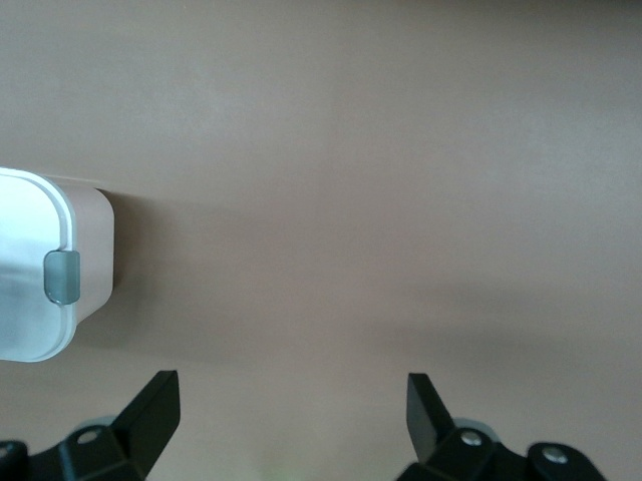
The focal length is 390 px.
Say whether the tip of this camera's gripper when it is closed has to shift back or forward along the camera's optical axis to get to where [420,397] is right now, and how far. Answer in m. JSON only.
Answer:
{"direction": "back", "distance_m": 0.032}

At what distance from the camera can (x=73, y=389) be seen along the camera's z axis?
648 mm

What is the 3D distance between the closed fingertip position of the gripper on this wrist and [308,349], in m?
0.472

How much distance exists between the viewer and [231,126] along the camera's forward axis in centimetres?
56.8

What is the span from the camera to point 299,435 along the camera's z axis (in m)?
0.648

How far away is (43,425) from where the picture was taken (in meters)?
0.662

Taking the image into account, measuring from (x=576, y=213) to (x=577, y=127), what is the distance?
0.409ft

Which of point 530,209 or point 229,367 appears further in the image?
point 229,367

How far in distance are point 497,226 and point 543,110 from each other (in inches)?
6.94

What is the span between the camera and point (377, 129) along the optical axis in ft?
1.842

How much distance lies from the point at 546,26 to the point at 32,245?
28.25 inches

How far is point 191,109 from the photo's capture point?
1.856ft

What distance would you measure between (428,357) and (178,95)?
0.552 meters

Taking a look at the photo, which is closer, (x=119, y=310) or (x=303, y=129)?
(x=303, y=129)

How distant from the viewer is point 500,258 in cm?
58.6

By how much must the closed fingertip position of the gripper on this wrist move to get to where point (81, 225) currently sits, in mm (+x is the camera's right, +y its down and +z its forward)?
(-288, -80, 313)

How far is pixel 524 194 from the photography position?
57.0cm

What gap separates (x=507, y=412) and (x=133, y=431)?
26.02 inches

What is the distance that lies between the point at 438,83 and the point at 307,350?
1.468 ft

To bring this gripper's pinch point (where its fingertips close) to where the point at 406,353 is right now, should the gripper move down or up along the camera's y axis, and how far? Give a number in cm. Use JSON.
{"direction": "down", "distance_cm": 11.7}

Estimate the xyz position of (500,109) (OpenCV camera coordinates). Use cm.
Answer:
(25.2, -18.9, 55.1)

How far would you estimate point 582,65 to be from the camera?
1.763 feet

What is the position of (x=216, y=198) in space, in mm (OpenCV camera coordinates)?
(-162, -65, 586)

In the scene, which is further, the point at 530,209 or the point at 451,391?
the point at 451,391

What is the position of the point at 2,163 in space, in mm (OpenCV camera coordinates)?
(-490, -119, 587)
